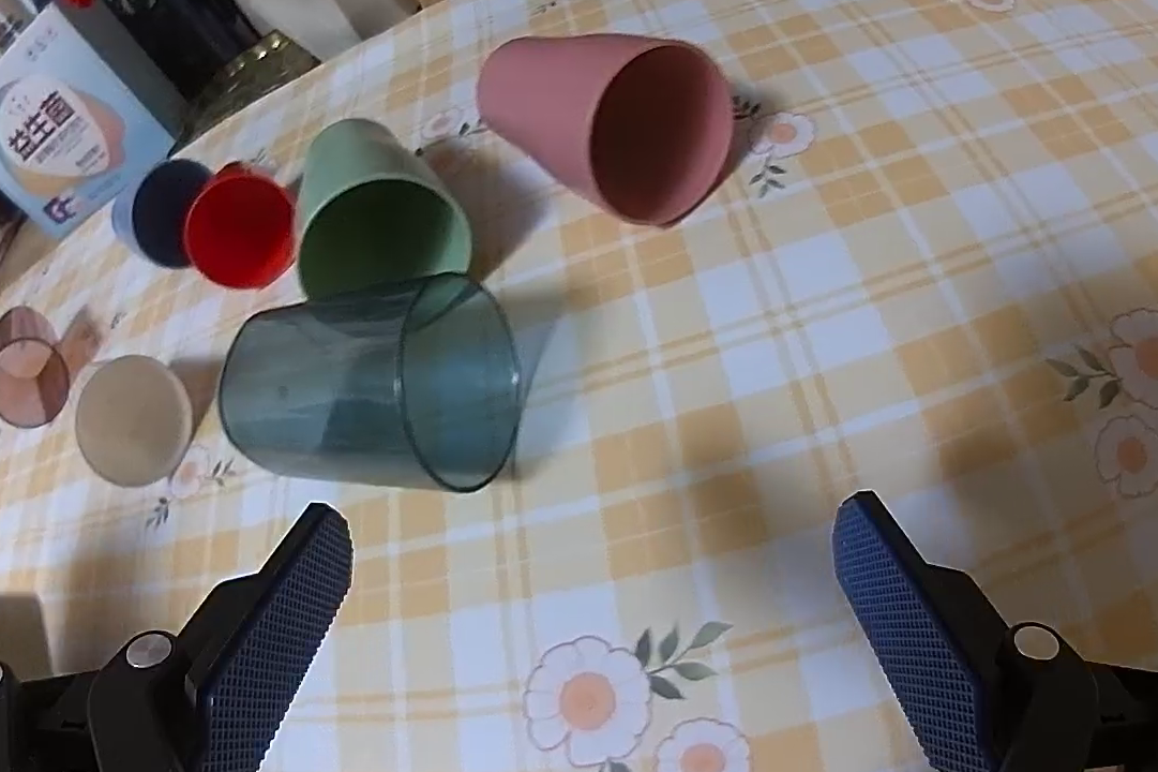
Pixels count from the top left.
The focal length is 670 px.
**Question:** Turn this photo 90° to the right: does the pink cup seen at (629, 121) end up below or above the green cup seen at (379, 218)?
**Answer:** below

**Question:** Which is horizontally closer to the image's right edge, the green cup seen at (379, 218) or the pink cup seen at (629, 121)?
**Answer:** the pink cup

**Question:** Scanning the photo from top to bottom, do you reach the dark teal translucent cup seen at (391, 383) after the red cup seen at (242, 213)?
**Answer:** yes

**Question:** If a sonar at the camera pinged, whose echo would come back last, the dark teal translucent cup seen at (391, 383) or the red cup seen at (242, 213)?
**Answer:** the red cup

